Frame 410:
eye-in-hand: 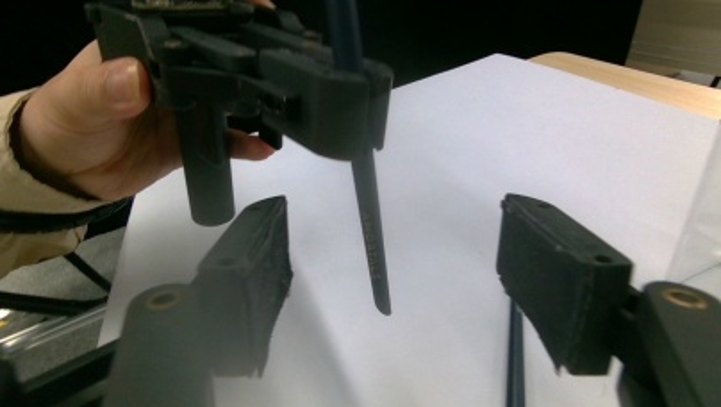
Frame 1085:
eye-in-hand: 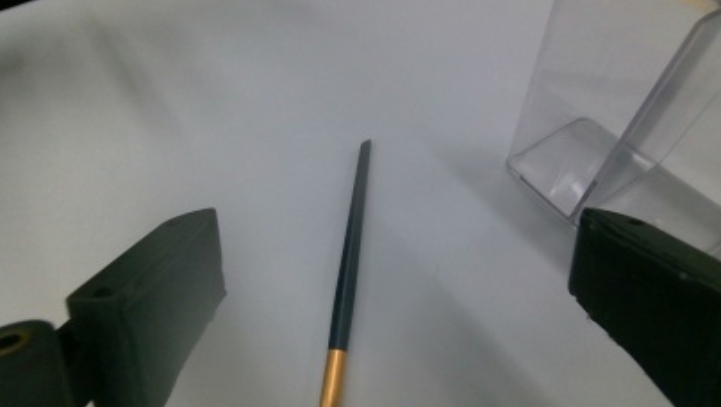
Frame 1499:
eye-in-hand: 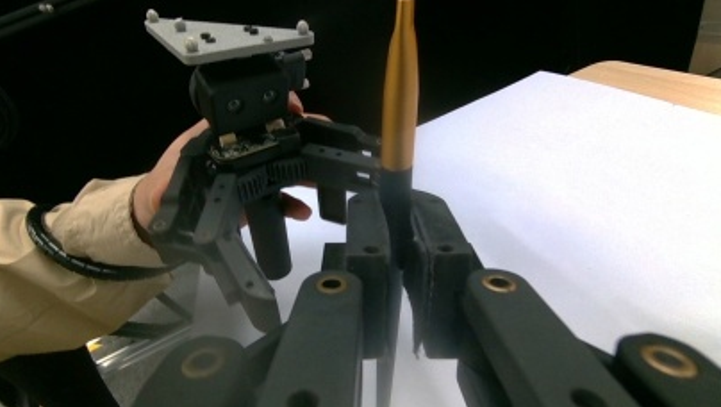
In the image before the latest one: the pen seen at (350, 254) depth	0.17m
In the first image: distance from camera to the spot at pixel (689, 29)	1.24m
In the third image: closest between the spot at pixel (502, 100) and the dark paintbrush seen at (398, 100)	the dark paintbrush seen at (398, 100)
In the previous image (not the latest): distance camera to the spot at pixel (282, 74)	0.25m
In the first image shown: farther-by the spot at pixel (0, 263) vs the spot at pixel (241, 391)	0.03m
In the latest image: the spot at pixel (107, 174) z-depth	1.11m
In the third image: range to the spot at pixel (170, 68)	1.03m
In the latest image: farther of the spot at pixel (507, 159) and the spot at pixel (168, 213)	the spot at pixel (507, 159)
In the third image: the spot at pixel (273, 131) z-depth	0.22m
